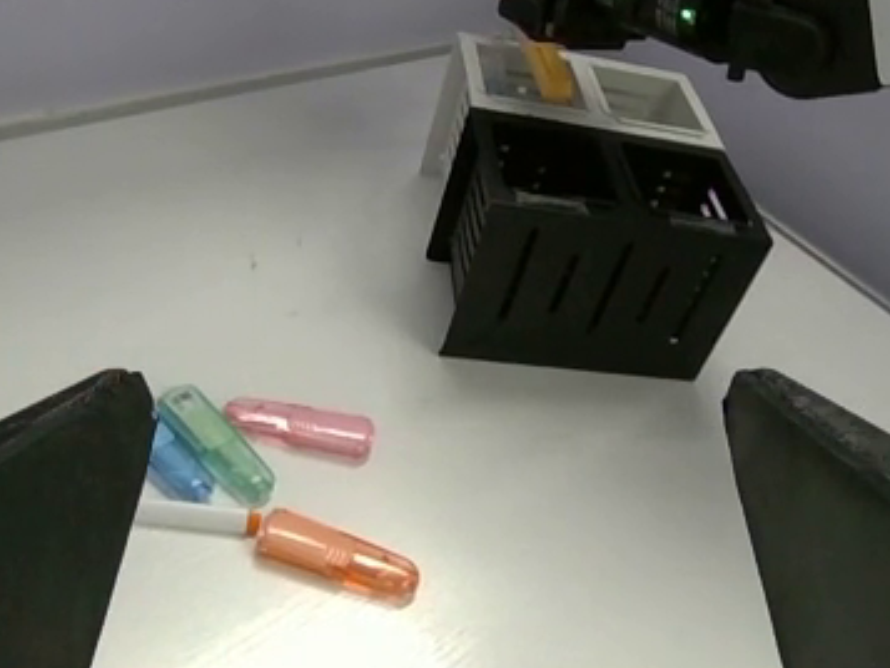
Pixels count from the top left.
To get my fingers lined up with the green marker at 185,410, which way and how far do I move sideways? 15.3 centimeters left
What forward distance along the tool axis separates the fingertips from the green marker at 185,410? 20.3 centimeters
